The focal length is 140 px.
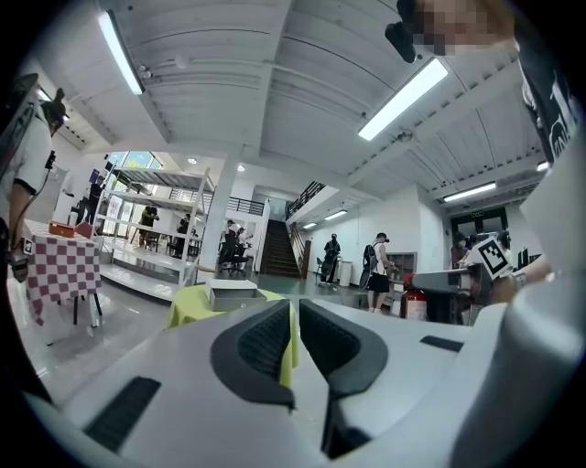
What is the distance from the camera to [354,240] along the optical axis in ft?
13.47

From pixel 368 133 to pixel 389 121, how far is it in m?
0.29

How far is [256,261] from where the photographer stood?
411.1 cm

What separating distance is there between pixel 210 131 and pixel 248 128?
75.5 centimetres

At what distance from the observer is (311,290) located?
9.632 ft

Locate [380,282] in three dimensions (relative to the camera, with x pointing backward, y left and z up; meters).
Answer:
(-2.395, -1.743, -0.995)

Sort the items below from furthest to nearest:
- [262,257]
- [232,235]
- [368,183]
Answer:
[262,257], [232,235], [368,183]

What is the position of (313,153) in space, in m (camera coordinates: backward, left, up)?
(-2.367, -0.393, 1.501)

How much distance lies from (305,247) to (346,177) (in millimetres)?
2443

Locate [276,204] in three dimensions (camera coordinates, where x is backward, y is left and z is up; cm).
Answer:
(-557.8, 67.8, 118.1)

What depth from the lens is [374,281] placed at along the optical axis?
2461 mm

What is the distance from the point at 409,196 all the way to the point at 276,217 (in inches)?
176.10

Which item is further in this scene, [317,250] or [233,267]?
[317,250]

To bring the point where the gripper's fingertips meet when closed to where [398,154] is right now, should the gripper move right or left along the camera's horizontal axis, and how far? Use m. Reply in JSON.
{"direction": "right", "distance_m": 1.652}

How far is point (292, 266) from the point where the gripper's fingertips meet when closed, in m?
4.51

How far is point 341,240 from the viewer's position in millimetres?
4704

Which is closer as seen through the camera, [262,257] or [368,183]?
[368,183]

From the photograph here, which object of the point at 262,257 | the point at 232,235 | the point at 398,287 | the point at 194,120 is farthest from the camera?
the point at 262,257

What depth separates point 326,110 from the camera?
4.779 ft

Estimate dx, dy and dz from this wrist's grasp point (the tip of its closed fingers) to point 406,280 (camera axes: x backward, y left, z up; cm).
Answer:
(-7.8, -18.5, -2.7)

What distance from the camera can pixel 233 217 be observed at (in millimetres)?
5499

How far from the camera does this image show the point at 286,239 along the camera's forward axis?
4889 mm

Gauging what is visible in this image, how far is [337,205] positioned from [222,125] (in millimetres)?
3610

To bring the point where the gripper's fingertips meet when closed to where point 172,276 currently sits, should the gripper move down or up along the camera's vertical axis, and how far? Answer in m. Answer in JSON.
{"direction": "down", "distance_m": 0.676}

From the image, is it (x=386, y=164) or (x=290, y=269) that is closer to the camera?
(x=386, y=164)

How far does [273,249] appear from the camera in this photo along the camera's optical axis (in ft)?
14.99

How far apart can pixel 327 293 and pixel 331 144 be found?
9.488 feet
